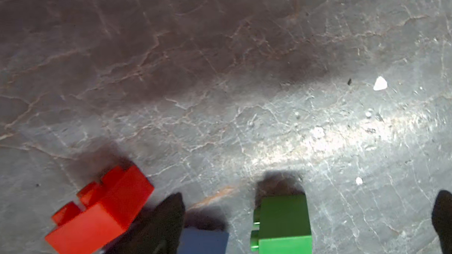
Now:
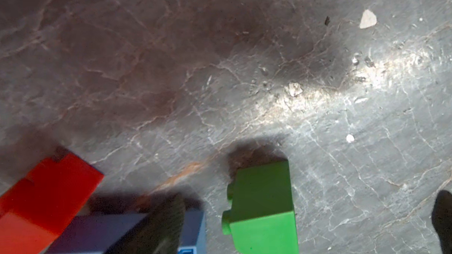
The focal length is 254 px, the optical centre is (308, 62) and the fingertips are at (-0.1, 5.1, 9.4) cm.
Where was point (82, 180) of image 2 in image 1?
[138, 190]
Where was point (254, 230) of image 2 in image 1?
[277, 249]
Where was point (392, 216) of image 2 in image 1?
out of view
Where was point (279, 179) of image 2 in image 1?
[298, 209]
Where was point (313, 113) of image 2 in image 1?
[331, 155]
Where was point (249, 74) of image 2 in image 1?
[285, 116]
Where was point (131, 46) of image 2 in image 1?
[202, 85]
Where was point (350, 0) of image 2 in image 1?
[367, 68]
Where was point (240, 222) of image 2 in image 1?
[267, 240]
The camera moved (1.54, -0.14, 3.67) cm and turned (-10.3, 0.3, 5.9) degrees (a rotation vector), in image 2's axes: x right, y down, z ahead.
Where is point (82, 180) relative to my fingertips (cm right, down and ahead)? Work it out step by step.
In image 1: (138, 190)
Lens distortion: small
Corrected for the turn = (138, 190) rotated by (10.3, -0.3, -5.9) degrees = (160, 153)
Shift in x = 160 - 82 = 78 px
Pixels from centre = 160 - 308 = -148 px
Depth = (focal length * move right - pixels from centre * move ahead) / shift = (254 * 1.54 - (-148) * 3.67) / 78 = (391.16 - (-543.16)) / 78 = 934.32 / 78 = 12.0 cm
Right of the camera: about -10.7 cm
Down from the camera: about 5.3 cm
From the fingertips = (right, down, depth) - fingertips = (-10.7, 5.3, 12.0) - (-0.1, 5.1, 9.4) = (-10.6, 0.2, 2.6) cm
If I closed now, would that point be between the fingertips? no
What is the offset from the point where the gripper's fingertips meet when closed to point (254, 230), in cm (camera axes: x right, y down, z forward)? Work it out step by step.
In image 1: (277, 249)
Lens distortion: small
Corrected for the turn = (277, 249) rotated by (10.3, -0.3, -5.9) degrees = (294, 188)
Shift in y = 188 - 230 = -42 px
Pixels from centre = 188 - 62 = 126 px
Depth = (focal length * move down - pixels from centre * move ahead) / shift = (254 * (-0.14) - 126 * 3.67) / (-42) = (-35.56 - 462.42) / (-42) = -497.98 / (-42) = 11.9 cm
Right of the camera: about -2.5 cm
Down from the camera: about 7.4 cm
From the fingertips = (right, down, depth) - fingertips = (-2.5, 7.4, 11.9) - (-0.1, 5.1, 9.4) = (-2.4, 2.3, 2.5) cm
If I closed now, would that point be between the fingertips? no
